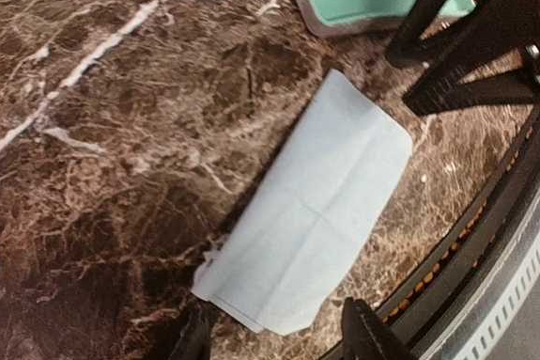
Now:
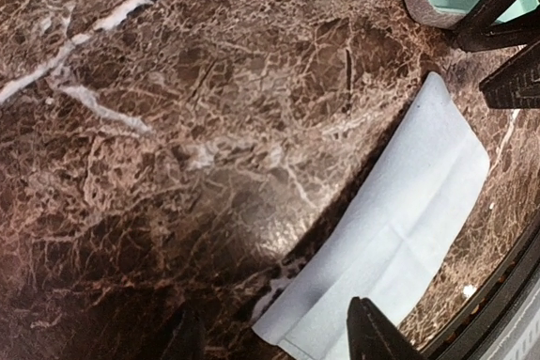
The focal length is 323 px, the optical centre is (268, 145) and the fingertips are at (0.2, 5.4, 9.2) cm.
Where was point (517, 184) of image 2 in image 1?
[456, 155]
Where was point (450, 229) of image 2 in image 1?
[373, 203]
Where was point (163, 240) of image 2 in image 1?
[121, 226]
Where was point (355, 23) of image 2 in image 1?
[254, 44]
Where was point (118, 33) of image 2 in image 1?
[76, 87]
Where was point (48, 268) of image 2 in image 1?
[46, 255]
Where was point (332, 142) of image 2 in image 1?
[240, 142]
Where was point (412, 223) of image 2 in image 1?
[327, 199]
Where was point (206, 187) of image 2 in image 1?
[146, 186]
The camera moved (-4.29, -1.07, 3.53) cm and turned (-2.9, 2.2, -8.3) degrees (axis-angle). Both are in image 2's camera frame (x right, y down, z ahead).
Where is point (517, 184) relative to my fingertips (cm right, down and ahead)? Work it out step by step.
In image 1: (456, 155)
Lens distortion: too large to triangulate
Estimated depth: about 16.6 cm
Right of the camera: about 16.2 cm
Down from the camera: about 2.6 cm
Offset = (right, down, depth) - fingertips = (16.2, 2.6, 16.6) - (0.2, 5.4, 9.2) = (16.0, -2.8, 7.4) cm
Between the fingers? no
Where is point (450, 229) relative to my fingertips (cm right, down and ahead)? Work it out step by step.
In image 1: (373, 203)
Lens distortion: too large to triangulate
Estimated depth: about 13.9 cm
Right of the camera: about 9.0 cm
Down from the camera: about 4.2 cm
Offset = (right, down, depth) - fingertips = (9.0, 4.2, 13.9) - (0.2, 5.4, 9.2) = (8.8, -1.2, 4.7) cm
Between the fingers? no
